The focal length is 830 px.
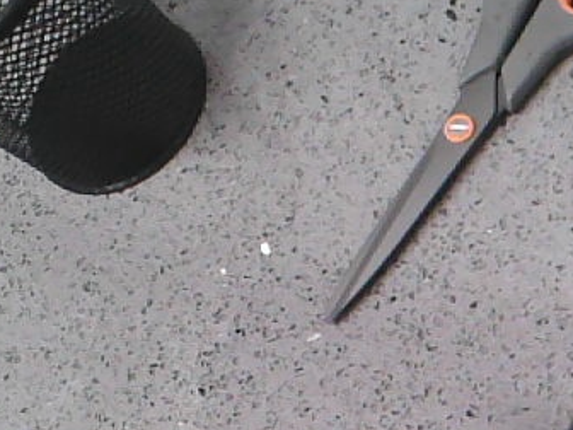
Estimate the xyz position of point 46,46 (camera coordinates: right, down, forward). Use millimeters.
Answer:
(-73, -52, 276)

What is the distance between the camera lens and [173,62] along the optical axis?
32.8 centimetres

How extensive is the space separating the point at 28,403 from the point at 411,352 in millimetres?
148

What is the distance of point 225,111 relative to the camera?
33.9 cm

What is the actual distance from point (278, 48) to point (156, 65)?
5.1 cm

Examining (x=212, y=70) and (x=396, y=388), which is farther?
(x=212, y=70)

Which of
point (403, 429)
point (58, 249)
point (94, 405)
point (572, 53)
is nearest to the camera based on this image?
point (403, 429)

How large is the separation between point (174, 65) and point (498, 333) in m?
0.160

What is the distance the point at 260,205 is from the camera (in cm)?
31.6

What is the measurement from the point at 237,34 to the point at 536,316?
0.172m

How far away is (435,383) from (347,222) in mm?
68

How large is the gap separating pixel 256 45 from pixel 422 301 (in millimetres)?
132

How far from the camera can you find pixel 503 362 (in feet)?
0.840

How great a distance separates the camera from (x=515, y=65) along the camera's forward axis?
11.15 inches

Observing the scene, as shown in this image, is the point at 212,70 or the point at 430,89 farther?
the point at 212,70

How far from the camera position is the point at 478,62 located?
29.0 cm

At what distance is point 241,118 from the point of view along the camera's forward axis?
13.16 inches

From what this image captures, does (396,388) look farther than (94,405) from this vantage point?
No

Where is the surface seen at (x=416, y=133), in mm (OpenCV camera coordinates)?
(47, -29, 301)

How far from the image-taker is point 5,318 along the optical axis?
1.126 ft

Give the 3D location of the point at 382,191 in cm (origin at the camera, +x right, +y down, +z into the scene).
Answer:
(3.4, -0.8, 29.7)

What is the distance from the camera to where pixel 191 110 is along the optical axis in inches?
13.35

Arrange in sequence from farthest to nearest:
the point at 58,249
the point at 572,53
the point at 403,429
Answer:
the point at 58,249
the point at 572,53
the point at 403,429
